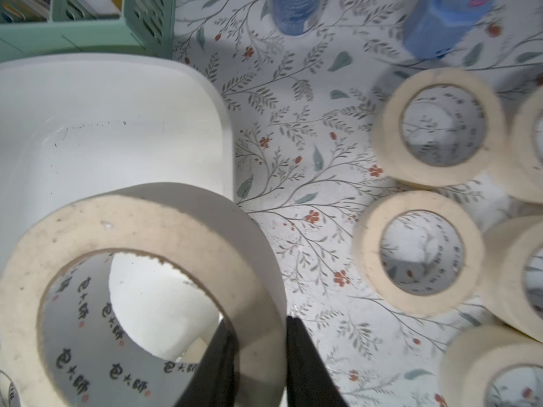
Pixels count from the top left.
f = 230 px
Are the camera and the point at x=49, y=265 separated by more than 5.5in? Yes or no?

no

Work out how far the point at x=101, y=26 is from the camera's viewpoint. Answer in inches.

8.8in

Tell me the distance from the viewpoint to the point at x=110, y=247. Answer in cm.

7.8cm

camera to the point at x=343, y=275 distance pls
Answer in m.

0.279m

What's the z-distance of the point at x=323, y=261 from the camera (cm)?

28.2cm

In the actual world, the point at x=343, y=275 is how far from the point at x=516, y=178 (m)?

0.199m

